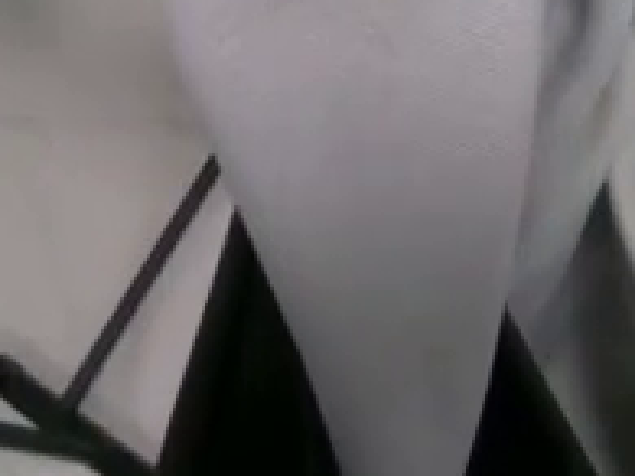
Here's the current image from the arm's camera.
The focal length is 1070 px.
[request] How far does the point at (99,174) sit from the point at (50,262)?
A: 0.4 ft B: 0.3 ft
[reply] A
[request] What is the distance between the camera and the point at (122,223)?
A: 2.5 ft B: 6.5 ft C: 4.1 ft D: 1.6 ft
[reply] C
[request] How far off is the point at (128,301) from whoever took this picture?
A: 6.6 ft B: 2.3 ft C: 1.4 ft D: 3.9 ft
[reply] D
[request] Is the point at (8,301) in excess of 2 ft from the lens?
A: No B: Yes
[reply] B
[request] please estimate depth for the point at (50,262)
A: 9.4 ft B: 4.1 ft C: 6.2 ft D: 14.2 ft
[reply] B
